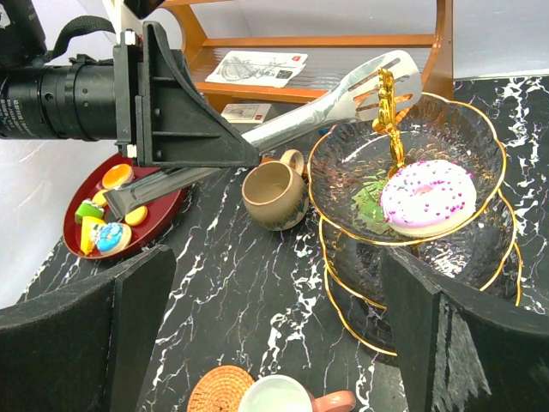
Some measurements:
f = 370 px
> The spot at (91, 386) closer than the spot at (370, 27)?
yes
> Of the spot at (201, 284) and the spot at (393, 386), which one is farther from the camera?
the spot at (201, 284)
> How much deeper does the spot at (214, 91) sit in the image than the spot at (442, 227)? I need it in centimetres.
About 40.0 cm.
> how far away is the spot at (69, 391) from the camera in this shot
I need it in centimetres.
Estimated at 8.2 cm.
